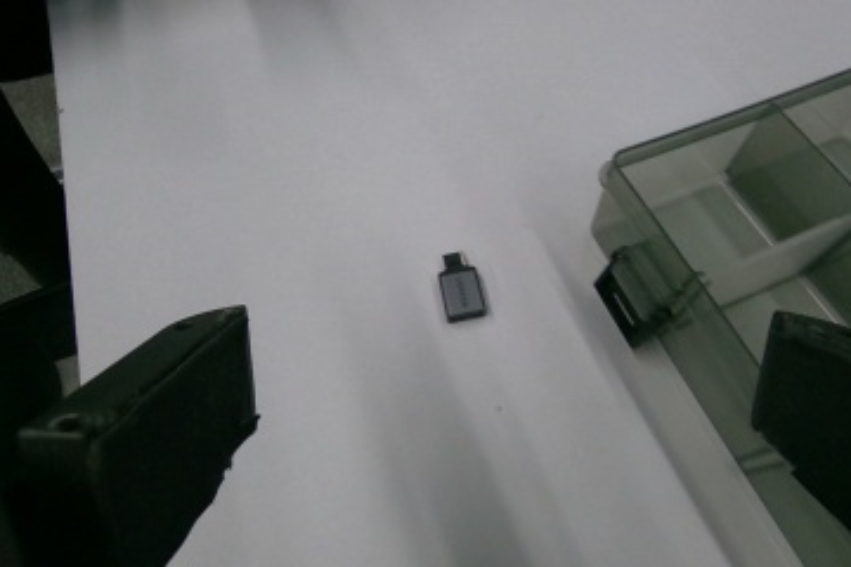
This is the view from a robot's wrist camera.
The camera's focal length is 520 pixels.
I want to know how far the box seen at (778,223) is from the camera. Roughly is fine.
0.19 metres
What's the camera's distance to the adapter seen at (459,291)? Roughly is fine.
0.18 metres
